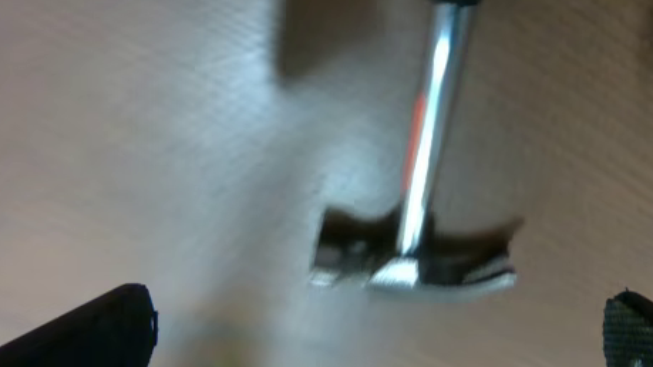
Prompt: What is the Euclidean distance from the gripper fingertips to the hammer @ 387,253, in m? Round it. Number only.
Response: 0.06

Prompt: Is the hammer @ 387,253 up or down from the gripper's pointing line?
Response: down

